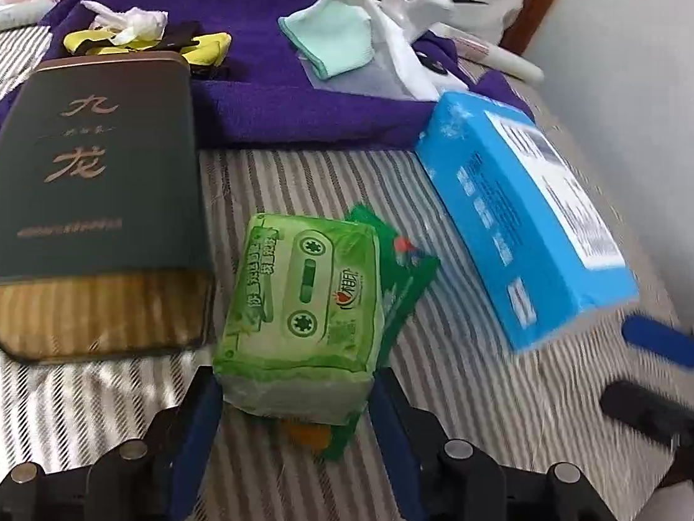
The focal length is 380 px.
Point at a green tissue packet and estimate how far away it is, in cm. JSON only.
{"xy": [299, 348], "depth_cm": 11.7}
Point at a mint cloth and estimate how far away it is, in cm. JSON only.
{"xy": [330, 33], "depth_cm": 25.3}
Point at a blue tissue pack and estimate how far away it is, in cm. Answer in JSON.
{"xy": [548, 258], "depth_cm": 15.2}
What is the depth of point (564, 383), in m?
0.184
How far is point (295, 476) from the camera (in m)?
0.129
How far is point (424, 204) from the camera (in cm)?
22.7
